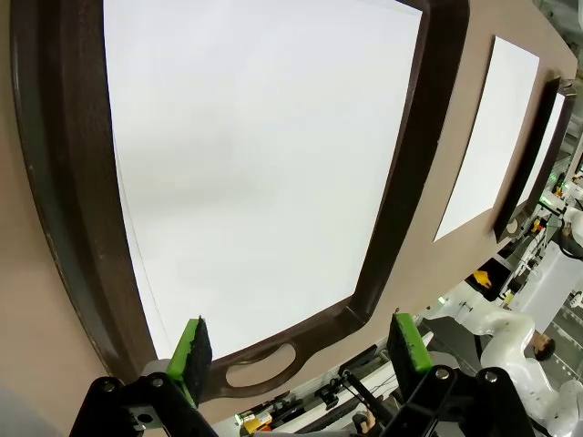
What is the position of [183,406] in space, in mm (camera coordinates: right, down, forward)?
(-30, 53, 80)

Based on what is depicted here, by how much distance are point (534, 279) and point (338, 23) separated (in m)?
2.50

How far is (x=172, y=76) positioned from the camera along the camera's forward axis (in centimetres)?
13.8

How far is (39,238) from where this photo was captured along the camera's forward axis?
14.3 centimetres

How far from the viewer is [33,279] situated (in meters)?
0.15

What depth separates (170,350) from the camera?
9.45 inches

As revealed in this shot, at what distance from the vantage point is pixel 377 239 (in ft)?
1.07

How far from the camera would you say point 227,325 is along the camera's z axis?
26.6 centimetres

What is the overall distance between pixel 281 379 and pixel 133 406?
0.28m

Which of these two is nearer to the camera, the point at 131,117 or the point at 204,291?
the point at 131,117

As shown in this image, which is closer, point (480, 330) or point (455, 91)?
point (455, 91)

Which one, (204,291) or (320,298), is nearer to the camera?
(204,291)

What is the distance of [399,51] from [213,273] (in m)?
0.21

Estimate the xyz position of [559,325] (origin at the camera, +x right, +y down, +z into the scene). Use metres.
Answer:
(4.410, 1.719, 3.852)

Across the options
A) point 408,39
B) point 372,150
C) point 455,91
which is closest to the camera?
point 408,39

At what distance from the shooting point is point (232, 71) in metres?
0.15

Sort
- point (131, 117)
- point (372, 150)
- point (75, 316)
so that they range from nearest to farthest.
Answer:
point (131, 117)
point (75, 316)
point (372, 150)

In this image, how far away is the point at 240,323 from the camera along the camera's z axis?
27.6cm

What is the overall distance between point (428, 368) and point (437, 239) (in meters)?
0.40

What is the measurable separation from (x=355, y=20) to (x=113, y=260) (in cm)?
20.6

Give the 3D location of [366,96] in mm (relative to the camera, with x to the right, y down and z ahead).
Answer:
(54, -87, 216)

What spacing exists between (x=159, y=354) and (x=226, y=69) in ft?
0.71

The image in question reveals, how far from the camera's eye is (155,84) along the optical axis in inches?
5.30
